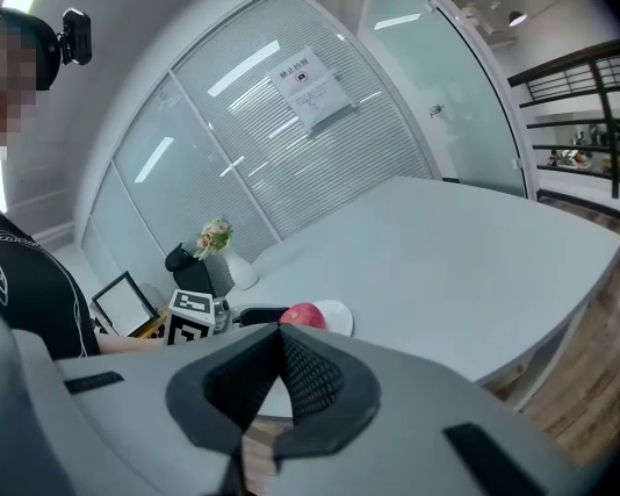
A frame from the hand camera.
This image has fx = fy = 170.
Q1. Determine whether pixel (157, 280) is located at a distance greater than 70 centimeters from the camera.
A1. Yep.

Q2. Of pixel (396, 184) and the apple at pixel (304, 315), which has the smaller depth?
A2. apple at pixel (304, 315)

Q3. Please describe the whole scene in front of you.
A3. The view looks across a large white table in a room with glass partition walls, blinds and a paper notice on the glass. On the table are a round red object by a white plate, a white vase of flowers, a framed item and some dark objects. A person in a black top stands at the left, and a dark railing and wooden floor can be seen on the right.

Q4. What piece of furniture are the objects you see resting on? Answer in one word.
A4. Table

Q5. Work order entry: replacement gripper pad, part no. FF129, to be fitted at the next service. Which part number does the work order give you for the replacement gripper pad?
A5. FF129

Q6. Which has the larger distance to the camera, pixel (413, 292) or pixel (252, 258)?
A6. pixel (252, 258)

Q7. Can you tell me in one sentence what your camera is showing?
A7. A person beside a white table holds a gripper-like device with black-and-white markers near a round red object and a white plate, with a vase of flowers further back.

